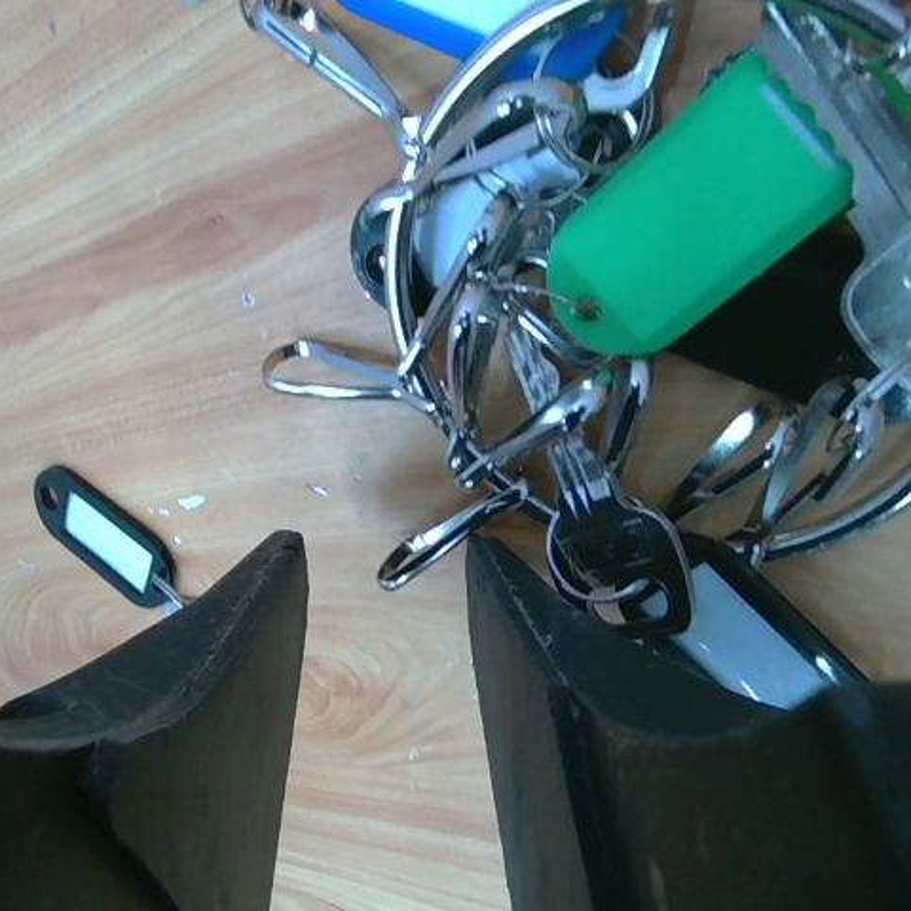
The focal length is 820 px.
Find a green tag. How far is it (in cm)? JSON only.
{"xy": [695, 202], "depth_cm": 10.3}
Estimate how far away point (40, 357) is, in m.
0.195
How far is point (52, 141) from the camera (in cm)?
16.7
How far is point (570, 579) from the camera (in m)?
0.128
